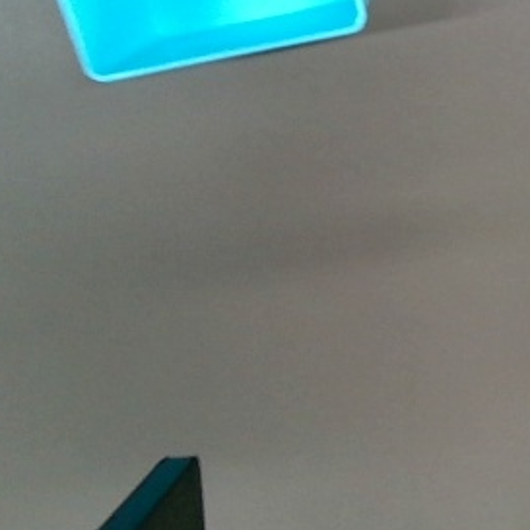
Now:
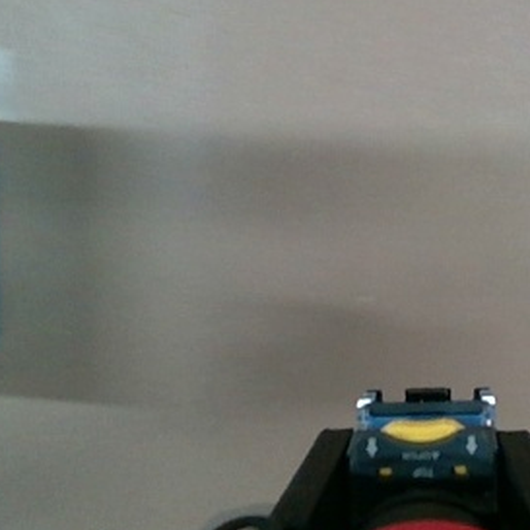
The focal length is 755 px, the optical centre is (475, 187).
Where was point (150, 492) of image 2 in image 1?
[513, 70]
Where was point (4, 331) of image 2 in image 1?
out of view
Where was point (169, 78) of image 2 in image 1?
out of view
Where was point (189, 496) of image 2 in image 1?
out of view
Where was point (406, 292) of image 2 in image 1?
out of view
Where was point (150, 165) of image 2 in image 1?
out of view
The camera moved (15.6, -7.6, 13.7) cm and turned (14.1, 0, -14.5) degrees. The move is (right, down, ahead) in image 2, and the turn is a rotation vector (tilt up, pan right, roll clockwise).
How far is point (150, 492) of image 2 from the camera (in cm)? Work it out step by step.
Same point in image 1: (513, 70)
Lens distortion: small
Corrected for the turn = (513, 70) rotated by (-14.1, 0, 14.5) degrees = (517, 268)
Parallax in x = 517 - 150 = 367 px
Pixels from centre = 517 - 475 = 42 px
Depth = (focal length * move right - pixels from centre * move ahead) / parallax = (755 * 15.6 - 42 * 13.7) / 367 = (11778 - 575.4) / 367 = 11202.6 / 367 = 30.5 cm
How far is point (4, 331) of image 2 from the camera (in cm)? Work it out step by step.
Same point in image 1: out of view, so can't triangulate
Depth by eye ≈ 29.9 cm
